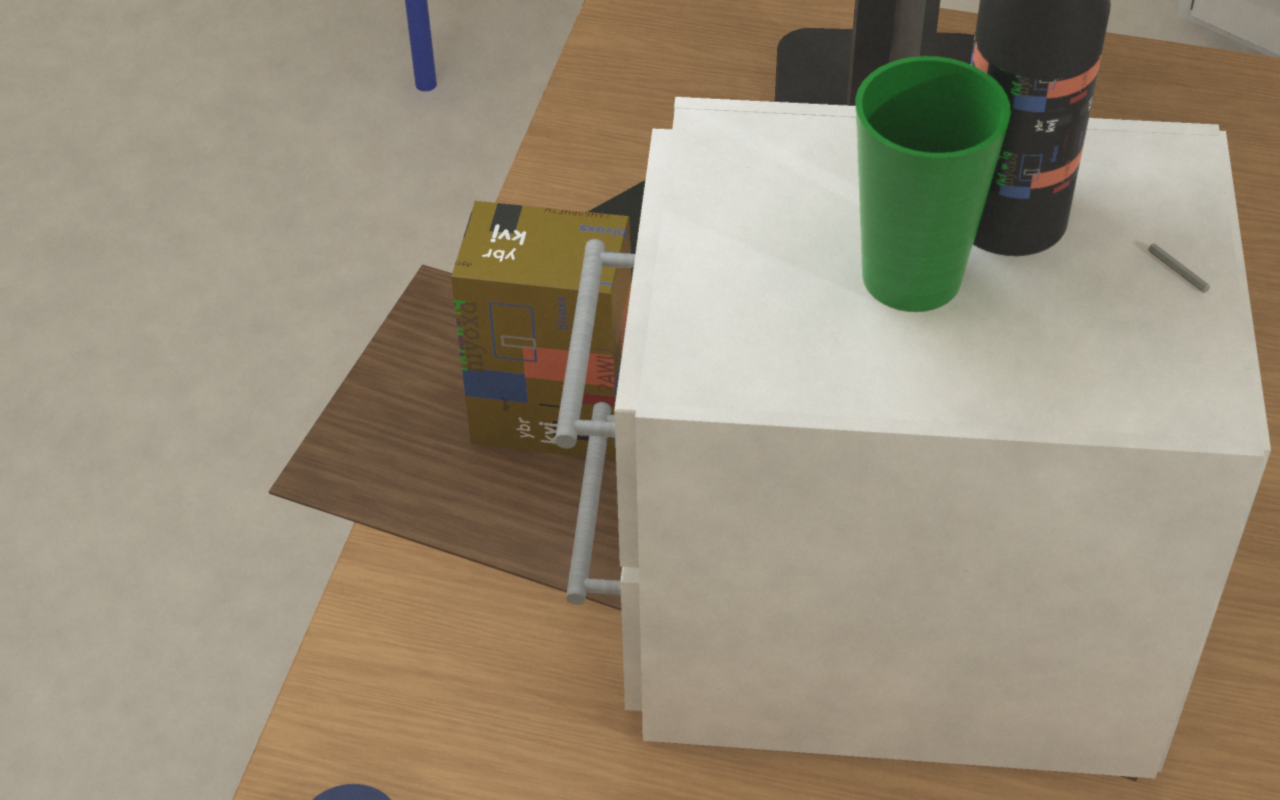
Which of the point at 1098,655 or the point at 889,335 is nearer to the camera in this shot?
the point at 889,335

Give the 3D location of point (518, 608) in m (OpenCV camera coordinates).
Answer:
(-0.074, 0.127, 1.248)

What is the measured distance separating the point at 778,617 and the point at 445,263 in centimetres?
140.9

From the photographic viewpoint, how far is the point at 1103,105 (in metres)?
1.547

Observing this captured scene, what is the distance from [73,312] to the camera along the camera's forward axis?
7.810 ft

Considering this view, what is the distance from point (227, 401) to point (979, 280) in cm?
141.3

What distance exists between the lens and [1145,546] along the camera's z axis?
1.004 metres

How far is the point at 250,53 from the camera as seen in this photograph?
268.7 cm

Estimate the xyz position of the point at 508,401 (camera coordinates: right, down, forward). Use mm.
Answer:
(-83, 1, 1292)

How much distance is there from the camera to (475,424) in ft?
4.313

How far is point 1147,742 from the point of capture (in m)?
1.134

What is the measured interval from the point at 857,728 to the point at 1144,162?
0.350 meters

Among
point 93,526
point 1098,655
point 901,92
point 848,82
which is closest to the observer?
point 901,92

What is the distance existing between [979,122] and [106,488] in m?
1.457

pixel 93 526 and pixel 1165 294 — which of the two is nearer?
pixel 1165 294

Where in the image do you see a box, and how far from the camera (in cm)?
(534, 321), 123.2 cm

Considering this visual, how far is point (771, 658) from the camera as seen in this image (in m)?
1.107

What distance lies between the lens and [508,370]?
1.270 m
